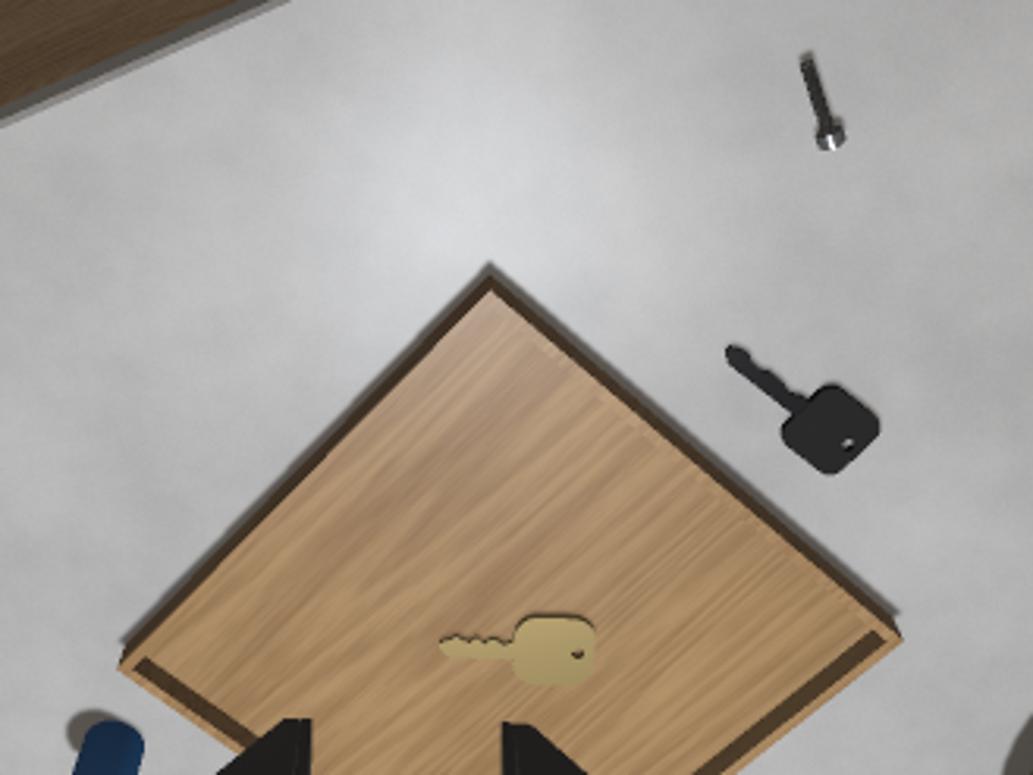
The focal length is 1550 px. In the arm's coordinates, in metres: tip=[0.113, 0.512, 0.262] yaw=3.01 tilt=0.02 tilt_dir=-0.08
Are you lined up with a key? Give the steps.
Key: pixel (814, 418)
Going straight down, the gripper lands at: (434, 130)
Error right in the image ~ 0.114 m
Error up in the image ~ -0.083 m
Image right, in the arm's axes = (cos(yaw), sin(yaw)) = (cos(3.01), sin(3.01)) = (-0.991, 0.131)
Image up, in the arm's axes = (-sin(yaw), cos(yaw)) = (-0.131, -0.991)
Move = error right * image right + error up * image up = 0.114 * (-0.991, 0.131) + (-0.083) * (-0.131, -0.991) = (-0.102, 0.097) m
Goal = tip + move = (0.113, 0.512) + (-0.102, 0.097) = (0.011, 0.609) m
Distance to move = sqrt((-0.102)**2 + 0.097**2) = 0.141 m
Lined up (within 0.02 m)? 0.141 >= 0.02, so no
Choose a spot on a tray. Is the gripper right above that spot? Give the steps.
Tray: pixel (481, 544)
Going straight down, the gripper lands at: (434, 130)
Error right in the image ~ 0.018 m
Error up in the image ~ -0.130 m
Image right, in the arm's axes = (cos(yaw), sin(yaw)) = (cos(3.01), sin(3.01)) = (-0.991, 0.131)
Image up, in the arm's axes = (-sin(yaw), cos(yaw)) = (-0.131, -0.991)
Move = error right * image right + error up * image up = 0.018 * (-0.991, 0.131) + (-0.130) * (-0.131, -0.991) = (-0.001, 0.131) m
Goal = tip + move = (0.113, 0.512) + (-0.001, 0.131) = (0.112, 0.643) m
Distance to move = sqrt((-0.001)**2 + 0.131**2) = 0.131 m
Lined up (within 0.02 m)? 0.131 >= 0.02, so no
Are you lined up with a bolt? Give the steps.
Bolt: pixel (821, 108)
Going straight down, the gripper lands at: (434, 130)
Error right in the image ~ 0.103 m
Error up in the image ~ 0.010 m
Image right, in the arm's axes = (cos(yaw), sin(yaw)) = (cos(3.01), sin(3.01)) = (-0.991, 0.131)
Image up, in the arm's axes = (-sin(yaw), cos(yaw)) = (-0.131, -0.991)
Move = error right * image right + error up * image up = 0.103 * (-0.991, 0.131) + 0.010 * (-0.131, -0.991) = (-0.103, 0.004) m
Goal = tip + move = (0.113, 0.512) + (-0.103, 0.004) = (0.010, 0.516) m
Distance to move = sqrt((-0.103)**2 + 0.004**2) = 0.103 m
Lined up (within 0.02 m)? 0.103 >= 0.02, so no
